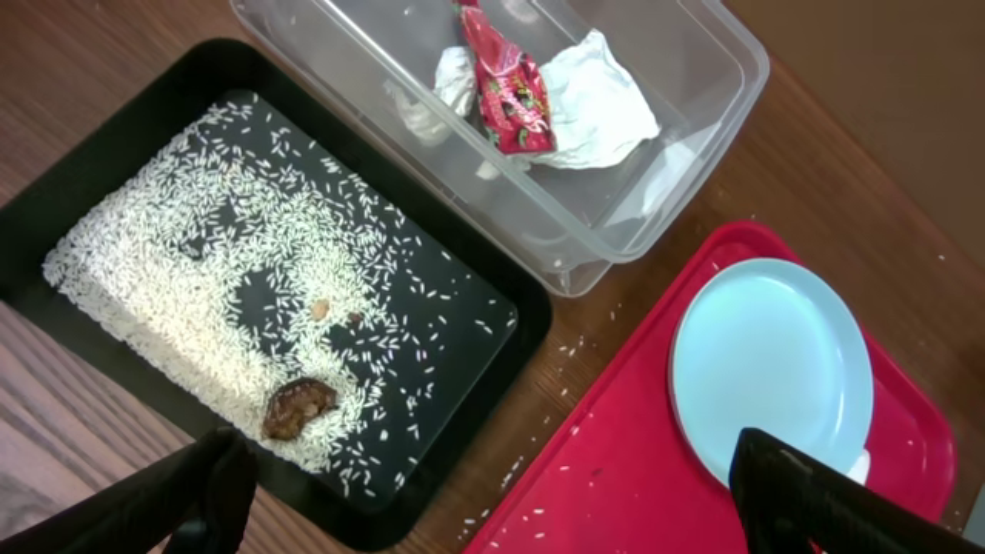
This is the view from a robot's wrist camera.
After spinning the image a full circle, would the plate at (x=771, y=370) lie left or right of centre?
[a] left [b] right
[b]
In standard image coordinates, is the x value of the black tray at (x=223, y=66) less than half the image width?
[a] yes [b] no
[a]
